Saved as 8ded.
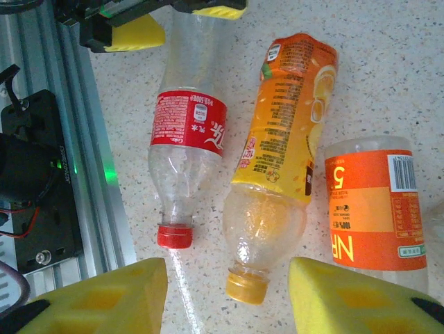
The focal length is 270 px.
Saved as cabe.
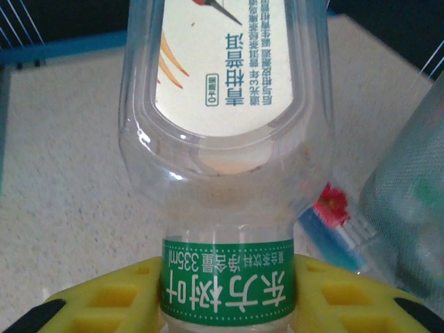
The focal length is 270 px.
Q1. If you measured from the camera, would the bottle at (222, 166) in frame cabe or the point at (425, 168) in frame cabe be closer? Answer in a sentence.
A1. The bottle at (222, 166) in frame cabe is in front.

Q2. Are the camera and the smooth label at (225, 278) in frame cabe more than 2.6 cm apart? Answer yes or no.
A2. yes

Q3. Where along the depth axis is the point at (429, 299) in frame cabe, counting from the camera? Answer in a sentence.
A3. I'd estimate 25.2 cm.

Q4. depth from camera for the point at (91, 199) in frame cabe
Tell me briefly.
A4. Somewhere near 32.6 cm.

